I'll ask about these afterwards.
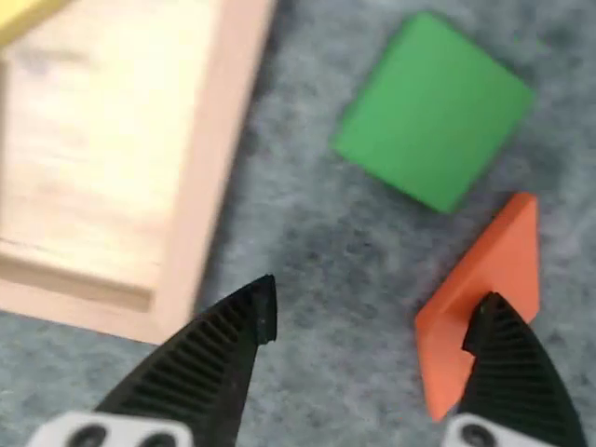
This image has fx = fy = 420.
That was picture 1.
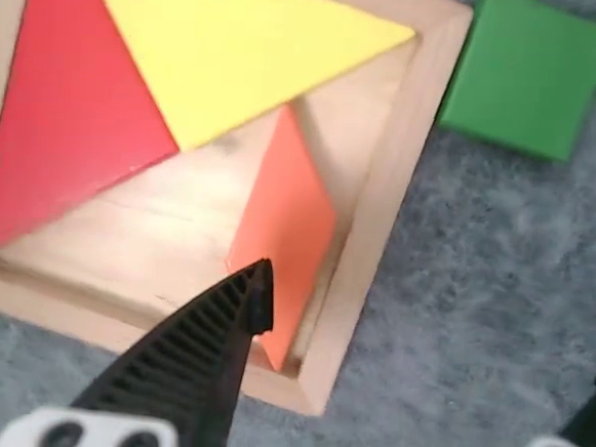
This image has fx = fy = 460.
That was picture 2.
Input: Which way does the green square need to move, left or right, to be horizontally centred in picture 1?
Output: left
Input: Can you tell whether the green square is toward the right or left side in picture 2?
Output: right
